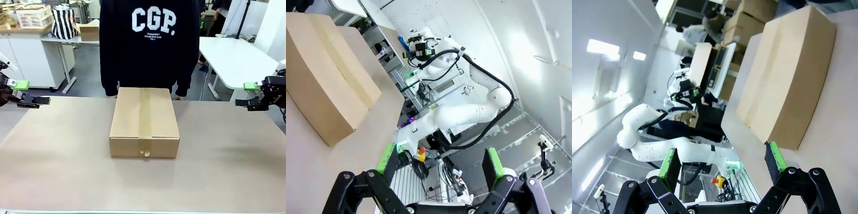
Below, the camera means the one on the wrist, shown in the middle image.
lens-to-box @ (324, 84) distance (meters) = 0.30
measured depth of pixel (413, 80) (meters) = 1.89
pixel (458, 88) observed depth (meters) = 1.90
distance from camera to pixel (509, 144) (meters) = 2.88
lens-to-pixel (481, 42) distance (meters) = 3.07
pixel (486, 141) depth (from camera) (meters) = 3.24
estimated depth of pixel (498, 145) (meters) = 3.00
